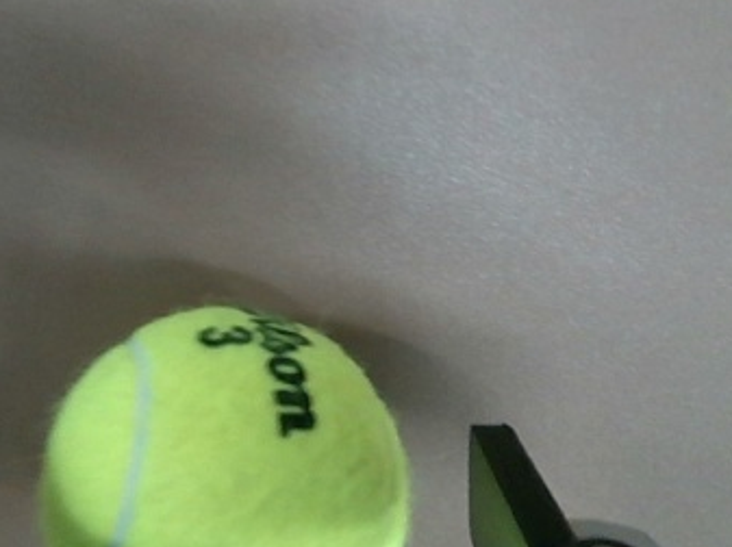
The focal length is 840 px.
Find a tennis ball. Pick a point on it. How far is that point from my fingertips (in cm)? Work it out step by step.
Where the fingertips would meet: at (223, 459), depth ~ 16.4 cm
Tennis ball: at (222, 495), depth ~ 13.5 cm
Forward = object depth - fingertip depth = 13.5 - 16.4 = -2.9 cm
Right of the fingertips ~ 0.2 cm
Down from the fingertips ~ -0.5 cm
Distance = sqrt(forward**2 + right**2 + down**2) = sqrt((-2.9)**2 + 0.2**2 + (-0.5)**2) = 2.9 cm
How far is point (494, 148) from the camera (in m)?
0.19
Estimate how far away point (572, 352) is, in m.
0.20
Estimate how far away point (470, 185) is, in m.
0.19
